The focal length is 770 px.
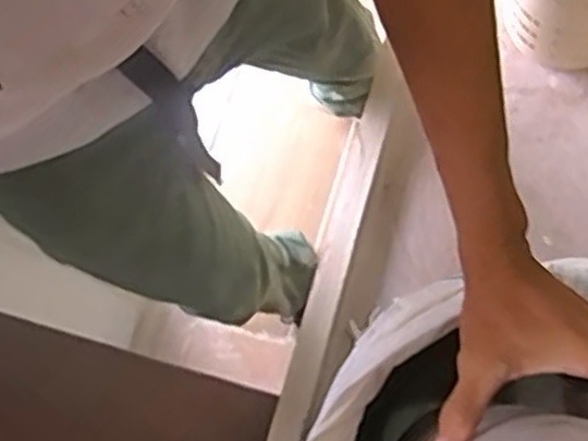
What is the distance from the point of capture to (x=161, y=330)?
1391 mm

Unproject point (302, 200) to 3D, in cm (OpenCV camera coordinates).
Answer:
(2.0, -3.6, 143.0)

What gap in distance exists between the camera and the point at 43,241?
71.0cm

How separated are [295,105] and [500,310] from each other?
1075 millimetres

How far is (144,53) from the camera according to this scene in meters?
0.531

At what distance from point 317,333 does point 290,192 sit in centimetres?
54.5

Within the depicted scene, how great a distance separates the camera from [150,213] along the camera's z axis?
729mm

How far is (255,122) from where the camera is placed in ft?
4.801

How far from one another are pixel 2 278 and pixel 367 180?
443mm

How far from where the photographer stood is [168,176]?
2.320ft

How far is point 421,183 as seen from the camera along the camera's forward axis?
0.988 metres

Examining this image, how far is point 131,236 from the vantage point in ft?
2.436

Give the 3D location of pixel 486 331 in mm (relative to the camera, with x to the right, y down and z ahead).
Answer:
(107, 62, 418)

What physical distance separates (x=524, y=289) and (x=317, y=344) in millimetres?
517

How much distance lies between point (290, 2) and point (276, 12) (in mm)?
15

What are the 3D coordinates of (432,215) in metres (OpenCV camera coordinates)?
(0.178, -0.007, 0.970)

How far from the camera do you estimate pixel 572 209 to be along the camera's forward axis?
3.102 feet

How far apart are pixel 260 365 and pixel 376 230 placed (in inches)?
17.91
